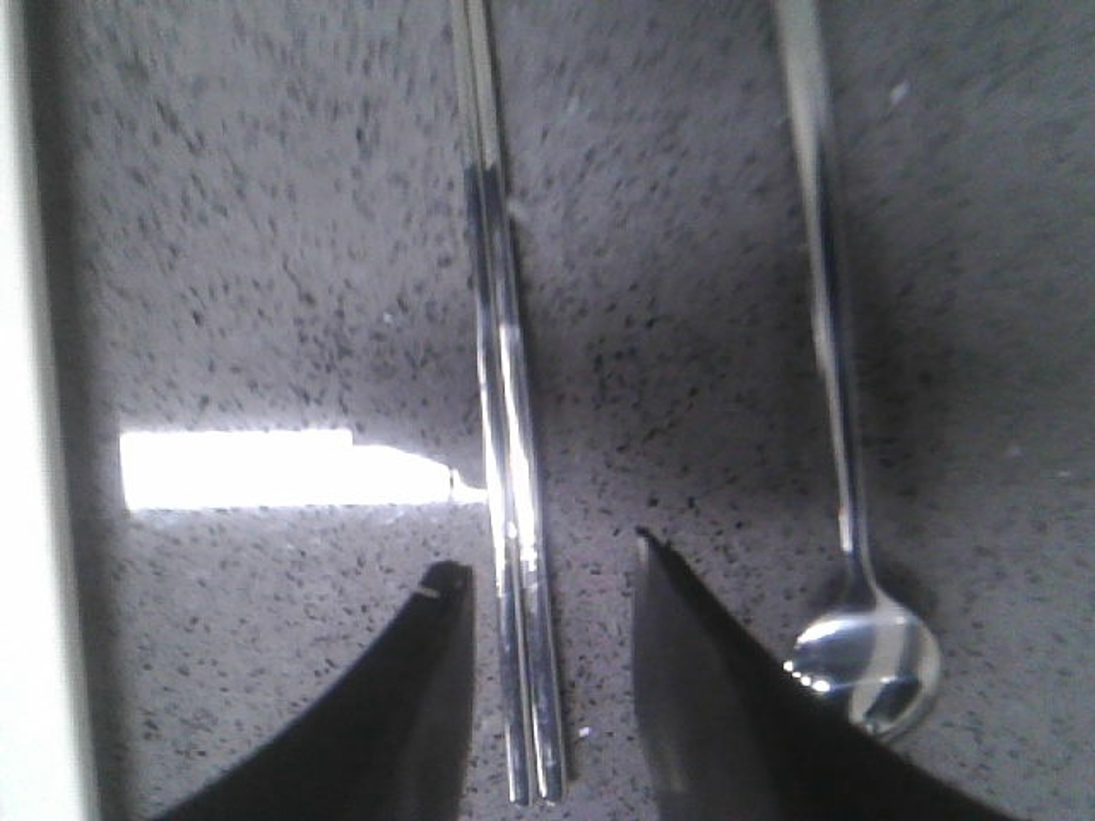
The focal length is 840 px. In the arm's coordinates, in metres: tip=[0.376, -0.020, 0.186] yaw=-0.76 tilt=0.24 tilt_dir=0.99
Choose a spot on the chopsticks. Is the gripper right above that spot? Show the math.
Chopsticks: pixel (507, 426)
Going straight down, the gripper lands at: (574, 486)
Error right in the image: about -0.015 m
Error up in the image: about 0.015 m
Image right, in the arm's axes = (cos(yaw), sin(yaw)) = (cos(-0.76), sin(-0.76)) = (0.725, -0.689)
Image up, in the arm's axes = (-sin(yaw), cos(yaw)) = (0.689, 0.725)
Move = error right * image right + error up * image up = -0.015 * (0.725, -0.689) + 0.015 * (0.689, 0.725) = (-0.001, 0.021) m
Goal = tip + move = (0.376, -0.020) + (-0.001, 0.021) = (0.375, 0.001) m
Length of the move = sqrt((-0.001)^2 + 0.021^2) = 0.021 m
Lined up (within 0.02 m)? 0.021 >= 0.02, so no
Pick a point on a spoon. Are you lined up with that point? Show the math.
Spoon: pixel (834, 375)
Going straight down, the gripper lands at: (574, 486)
Error right in the image: about 0.058 m
Error up in the image: about 0.025 m
Image right, in the arm's axes = (cos(yaw), sin(yaw)) = (cos(-0.76), sin(-0.76)) = (0.725, -0.689)
Image up, in the arm's axes = (-sin(yaw), cos(yaw)) = (0.689, 0.725)
Move = error right * image right + error up * image up = 0.058 * (0.725, -0.689) + 0.025 * (0.689, 0.725) = (0.059, -0.022) m
Goal = tip + move = (0.376, -0.020) + (0.059, -0.022) = (0.435, -0.042) m
Length of the move = sqrt(0.059^2 + (-0.022)^2) = 0.063 m
Lined up (within 0.02 m)? 0.063 >= 0.02, so no
